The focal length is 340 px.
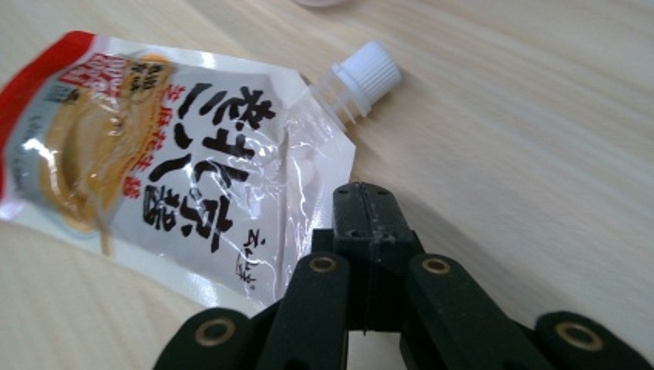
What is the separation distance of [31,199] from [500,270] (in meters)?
0.195

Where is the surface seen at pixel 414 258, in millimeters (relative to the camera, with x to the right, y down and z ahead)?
(19, 16, 72)

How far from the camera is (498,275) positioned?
100 millimetres

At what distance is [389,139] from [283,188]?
0.145 ft

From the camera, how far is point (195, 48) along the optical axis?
0.156m

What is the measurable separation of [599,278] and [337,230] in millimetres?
78

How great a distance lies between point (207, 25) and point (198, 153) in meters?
0.069

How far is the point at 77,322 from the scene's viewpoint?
0.424ft

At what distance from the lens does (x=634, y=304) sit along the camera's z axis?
0.296 ft

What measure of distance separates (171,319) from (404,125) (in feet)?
0.361

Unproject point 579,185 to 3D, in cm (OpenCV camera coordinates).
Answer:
(7.7, 0.0, 10.1)

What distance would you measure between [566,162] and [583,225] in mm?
20

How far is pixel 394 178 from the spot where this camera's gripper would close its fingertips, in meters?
0.017

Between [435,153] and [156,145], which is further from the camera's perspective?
[156,145]

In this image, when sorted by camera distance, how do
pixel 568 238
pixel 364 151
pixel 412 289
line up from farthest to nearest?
1. pixel 364 151
2. pixel 568 238
3. pixel 412 289

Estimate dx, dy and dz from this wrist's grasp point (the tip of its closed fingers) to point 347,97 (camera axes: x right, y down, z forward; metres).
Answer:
(-0.001, -0.038, 0.008)

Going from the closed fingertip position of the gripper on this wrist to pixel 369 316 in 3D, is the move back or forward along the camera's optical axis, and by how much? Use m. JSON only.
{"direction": "back", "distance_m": 0.036}

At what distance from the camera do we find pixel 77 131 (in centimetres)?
15.0

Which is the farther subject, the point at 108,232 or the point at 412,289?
the point at 108,232

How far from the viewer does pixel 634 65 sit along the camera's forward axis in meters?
0.107

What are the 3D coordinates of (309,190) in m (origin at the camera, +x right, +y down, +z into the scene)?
(-0.005, 0.002, 0.099)

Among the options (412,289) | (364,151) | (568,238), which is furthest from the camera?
(364,151)

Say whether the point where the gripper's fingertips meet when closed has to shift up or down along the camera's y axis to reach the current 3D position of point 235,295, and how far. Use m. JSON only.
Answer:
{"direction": "down", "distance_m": 0.033}

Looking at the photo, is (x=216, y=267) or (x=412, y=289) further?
(x=216, y=267)

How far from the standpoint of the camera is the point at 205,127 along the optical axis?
5.26 inches

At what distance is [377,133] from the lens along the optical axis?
0.400 ft

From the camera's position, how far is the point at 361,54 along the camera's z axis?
0.122 m
